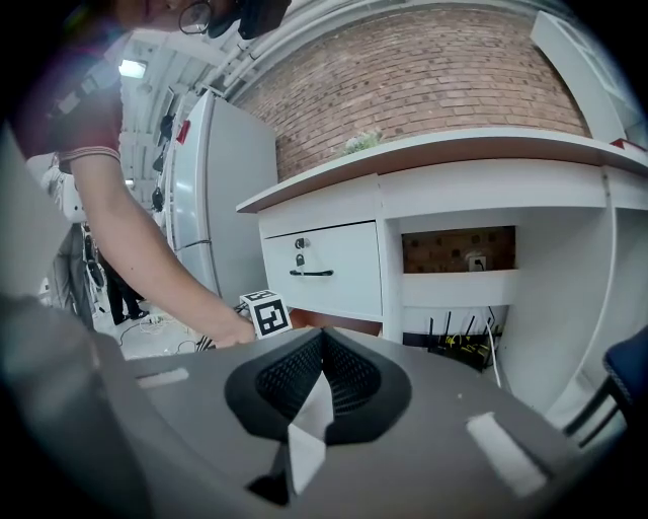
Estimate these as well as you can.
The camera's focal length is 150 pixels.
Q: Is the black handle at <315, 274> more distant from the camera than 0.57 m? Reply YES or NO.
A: NO
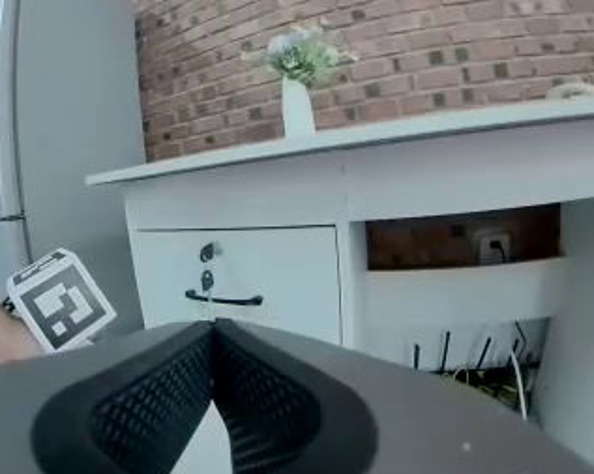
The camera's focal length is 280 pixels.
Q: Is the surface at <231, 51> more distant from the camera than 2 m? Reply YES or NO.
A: NO
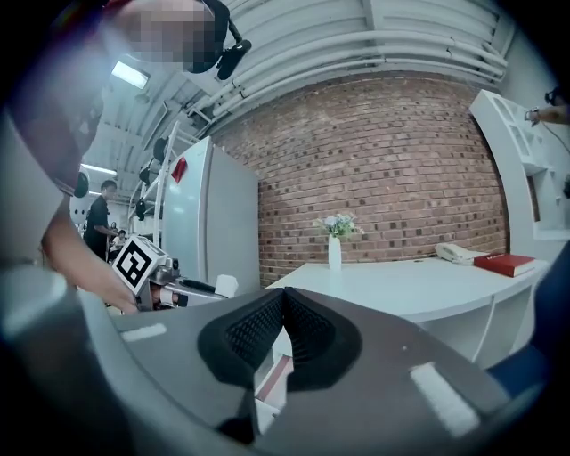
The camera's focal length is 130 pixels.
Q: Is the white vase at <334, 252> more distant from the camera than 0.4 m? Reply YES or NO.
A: YES
